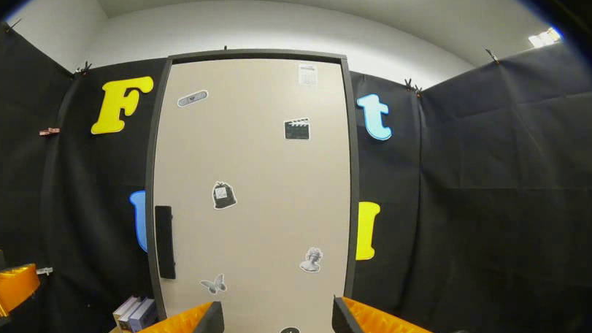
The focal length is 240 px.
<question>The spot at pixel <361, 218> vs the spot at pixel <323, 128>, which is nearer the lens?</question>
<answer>spot at pixel <323, 128></answer>
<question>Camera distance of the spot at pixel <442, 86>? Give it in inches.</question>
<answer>39.4</answer>
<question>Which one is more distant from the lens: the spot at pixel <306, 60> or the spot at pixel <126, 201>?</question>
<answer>spot at pixel <126, 201></answer>
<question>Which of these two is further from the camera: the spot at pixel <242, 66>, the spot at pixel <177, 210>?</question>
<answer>spot at pixel <242, 66></answer>
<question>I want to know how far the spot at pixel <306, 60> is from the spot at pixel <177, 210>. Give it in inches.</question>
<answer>16.1</answer>
